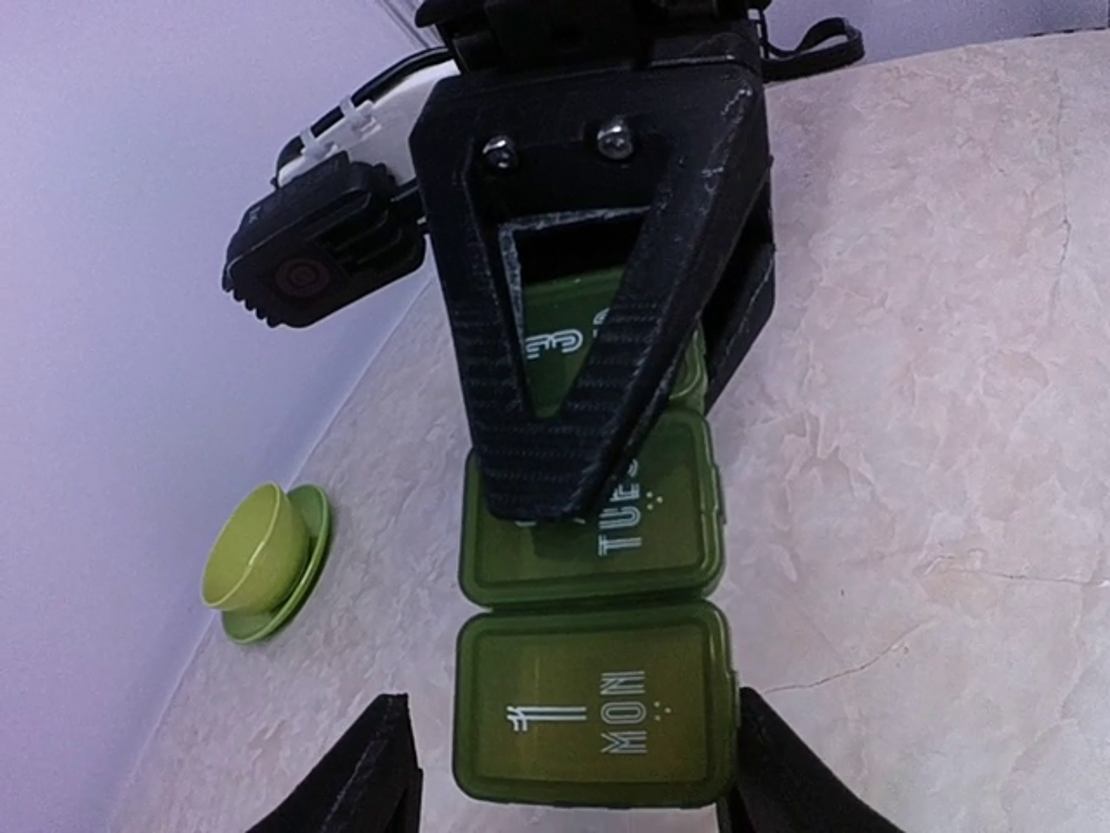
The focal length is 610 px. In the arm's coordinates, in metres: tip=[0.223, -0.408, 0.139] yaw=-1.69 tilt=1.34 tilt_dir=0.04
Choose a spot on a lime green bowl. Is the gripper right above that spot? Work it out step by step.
Lime green bowl: pixel (261, 554)
Going straight down, the gripper lands at: (564, 720)
Offset right in the picture ~ -0.302 m
Offset up in the picture ~ 0.189 m
Picture right, in the arm's axes = (cos(yaw), sin(yaw)) = (cos(-1.69), sin(-1.69)) = (-0.119, -0.993)
Picture up, in the arm's axes = (-sin(yaw), cos(yaw)) = (0.993, -0.119)
Move = offset right * picture right + offset up * picture up = -0.302 * (-0.119, -0.993) + 0.189 * (0.993, -0.119) = (0.224, 0.277) m
New position = tip + move = (0.223, -0.408) + (0.224, 0.277) = (0.447, -0.131) m
Length of the move = sqrt(0.224**2 + 0.277**2) = 0.356 m
Lined up (within 0.02 m)? 0.356 >= 0.02, so no
